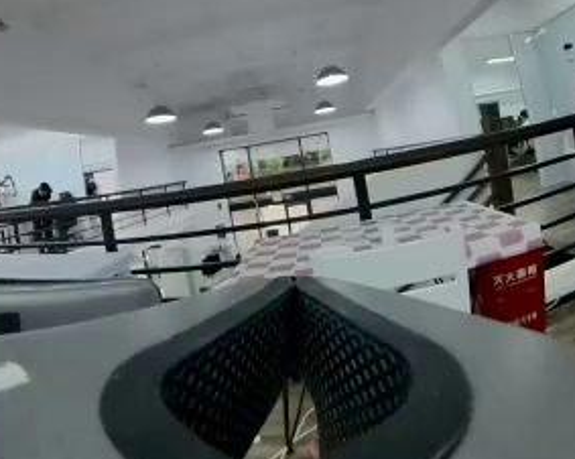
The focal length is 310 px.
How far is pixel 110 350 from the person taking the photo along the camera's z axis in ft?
0.216

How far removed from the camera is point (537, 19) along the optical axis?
276.8 centimetres

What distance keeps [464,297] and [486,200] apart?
2.575 metres

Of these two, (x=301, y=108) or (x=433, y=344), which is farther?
(x=301, y=108)

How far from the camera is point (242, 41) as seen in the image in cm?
438.0

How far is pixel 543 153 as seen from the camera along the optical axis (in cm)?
346.4

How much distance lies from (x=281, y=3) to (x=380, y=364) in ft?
15.272

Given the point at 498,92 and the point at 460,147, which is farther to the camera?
the point at 498,92

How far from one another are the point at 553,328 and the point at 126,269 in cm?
208.0

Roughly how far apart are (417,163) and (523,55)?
3872mm

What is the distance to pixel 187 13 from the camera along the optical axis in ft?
11.016

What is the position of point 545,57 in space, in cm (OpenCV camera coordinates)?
(361.8, -206.7, 298.0)

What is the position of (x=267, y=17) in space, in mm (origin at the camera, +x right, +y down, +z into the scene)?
(-333, -3102, 3797)

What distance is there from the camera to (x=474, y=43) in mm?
3461

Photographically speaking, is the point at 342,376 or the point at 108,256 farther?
the point at 108,256

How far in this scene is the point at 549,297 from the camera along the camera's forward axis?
4.584 feet

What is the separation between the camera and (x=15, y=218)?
162.2cm

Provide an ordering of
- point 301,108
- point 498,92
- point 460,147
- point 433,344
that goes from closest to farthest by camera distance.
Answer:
point 433,344
point 460,147
point 498,92
point 301,108

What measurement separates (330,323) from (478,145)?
5.334ft

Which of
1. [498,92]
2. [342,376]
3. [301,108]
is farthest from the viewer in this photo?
[301,108]

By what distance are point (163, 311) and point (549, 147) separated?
16.125 feet

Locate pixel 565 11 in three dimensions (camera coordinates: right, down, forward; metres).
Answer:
(3.492, -2.344, 2.278)

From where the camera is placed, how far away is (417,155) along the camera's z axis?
1365mm
